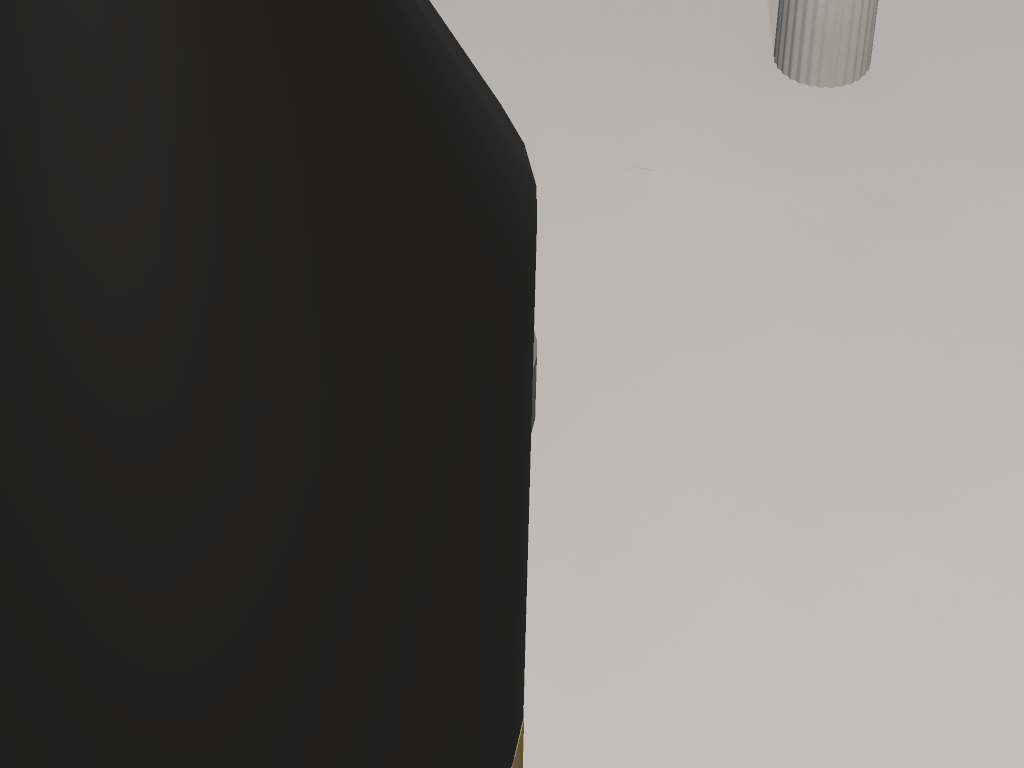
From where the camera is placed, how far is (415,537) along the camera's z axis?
28.1 centimetres

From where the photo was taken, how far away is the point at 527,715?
1.785 ft

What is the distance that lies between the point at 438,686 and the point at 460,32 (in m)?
0.44

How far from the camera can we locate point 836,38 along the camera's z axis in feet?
2.27

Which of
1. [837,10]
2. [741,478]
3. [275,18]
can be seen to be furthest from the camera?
[837,10]

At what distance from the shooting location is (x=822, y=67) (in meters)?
0.70

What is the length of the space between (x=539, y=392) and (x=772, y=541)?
0.07 metres

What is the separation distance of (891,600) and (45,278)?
0.34 m

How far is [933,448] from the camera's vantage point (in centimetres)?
60.3

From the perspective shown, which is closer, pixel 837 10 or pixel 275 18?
pixel 275 18

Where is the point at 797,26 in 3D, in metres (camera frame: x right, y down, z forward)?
(0.072, -0.091, 0.694)

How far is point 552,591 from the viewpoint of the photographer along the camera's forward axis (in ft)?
1.87

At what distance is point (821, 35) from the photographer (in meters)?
0.69

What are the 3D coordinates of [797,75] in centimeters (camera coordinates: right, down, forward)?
(7.3, -7.9, 70.4)

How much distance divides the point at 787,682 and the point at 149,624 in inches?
11.72

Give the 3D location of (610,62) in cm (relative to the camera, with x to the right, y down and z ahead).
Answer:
(2.6, -8.3, 71.0)

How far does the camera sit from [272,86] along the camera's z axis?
0.836ft

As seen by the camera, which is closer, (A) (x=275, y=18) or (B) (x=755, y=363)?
(A) (x=275, y=18)

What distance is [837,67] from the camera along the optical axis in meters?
0.70

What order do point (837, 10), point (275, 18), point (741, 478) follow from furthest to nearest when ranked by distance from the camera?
point (837, 10) → point (741, 478) → point (275, 18)

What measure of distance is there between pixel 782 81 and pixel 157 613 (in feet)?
1.50

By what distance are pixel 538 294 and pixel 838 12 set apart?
11.5cm

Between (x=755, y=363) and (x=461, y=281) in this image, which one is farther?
(x=755, y=363)
